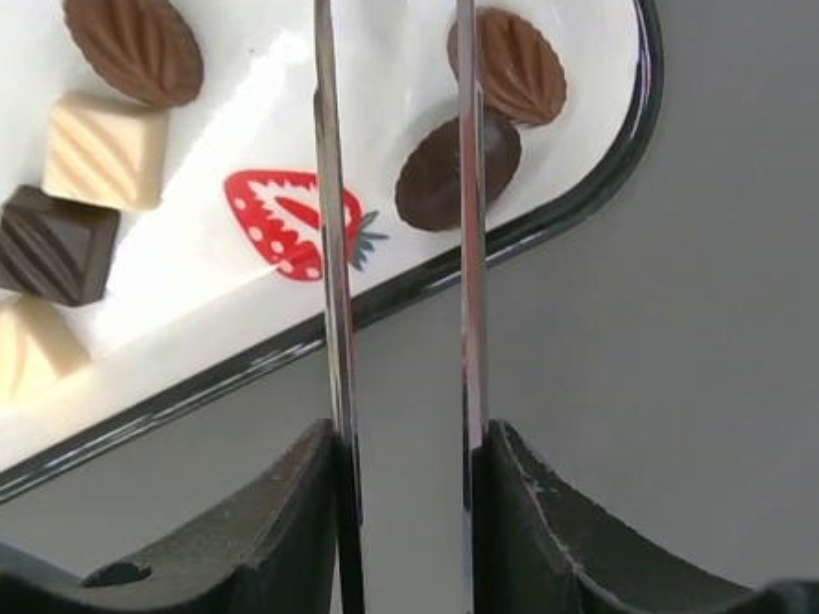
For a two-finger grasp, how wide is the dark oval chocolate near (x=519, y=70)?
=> 0.022 m.
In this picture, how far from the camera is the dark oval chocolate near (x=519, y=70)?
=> 0.186 m.
